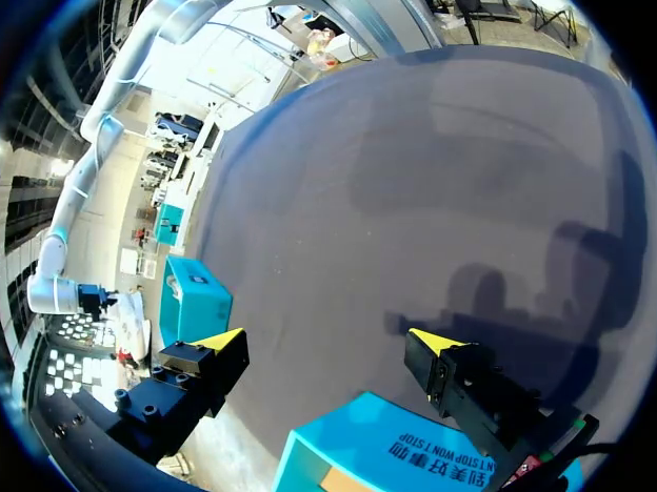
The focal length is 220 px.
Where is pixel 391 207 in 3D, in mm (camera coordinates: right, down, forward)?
(88, -54, 301)

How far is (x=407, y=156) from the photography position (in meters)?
0.30

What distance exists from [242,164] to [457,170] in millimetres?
650

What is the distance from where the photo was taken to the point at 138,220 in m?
5.30

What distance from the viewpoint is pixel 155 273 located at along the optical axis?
573.6 cm

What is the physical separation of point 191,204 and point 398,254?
1.56 metres

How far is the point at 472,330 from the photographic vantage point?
0.20 meters

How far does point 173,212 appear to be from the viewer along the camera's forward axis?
1.31m

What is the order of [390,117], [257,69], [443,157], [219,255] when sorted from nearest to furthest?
[443,157], [390,117], [219,255], [257,69]

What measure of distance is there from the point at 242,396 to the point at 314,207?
1.614 feet

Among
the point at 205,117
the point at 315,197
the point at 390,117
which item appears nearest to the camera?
the point at 390,117

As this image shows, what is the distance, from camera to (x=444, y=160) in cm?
25.8

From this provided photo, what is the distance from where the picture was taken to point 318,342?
331 mm

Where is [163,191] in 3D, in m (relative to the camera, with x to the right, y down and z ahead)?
(-3.139, -1.050, 3.302)

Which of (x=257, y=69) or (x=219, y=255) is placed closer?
(x=219, y=255)

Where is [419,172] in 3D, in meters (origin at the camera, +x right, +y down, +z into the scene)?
(0.127, -0.102, 0.281)

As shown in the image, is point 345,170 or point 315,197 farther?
point 315,197

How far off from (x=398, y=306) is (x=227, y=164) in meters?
0.82

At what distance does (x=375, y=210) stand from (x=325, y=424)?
11.16 inches

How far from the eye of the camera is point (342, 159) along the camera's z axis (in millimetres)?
381

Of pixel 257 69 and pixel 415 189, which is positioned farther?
pixel 257 69

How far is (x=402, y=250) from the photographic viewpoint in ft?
0.91

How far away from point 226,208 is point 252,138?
0.27 m
